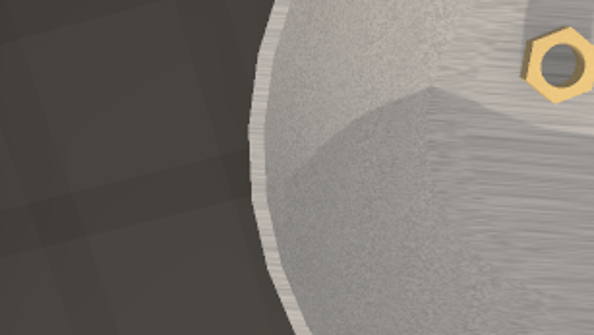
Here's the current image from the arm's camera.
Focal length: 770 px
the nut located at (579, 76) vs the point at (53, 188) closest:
the nut located at (579, 76)
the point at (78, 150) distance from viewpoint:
20.9 centimeters
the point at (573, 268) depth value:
19.8 centimeters
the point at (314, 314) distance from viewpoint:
16.4 centimeters
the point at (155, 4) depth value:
19.9 centimeters
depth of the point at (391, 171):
19.0 centimeters
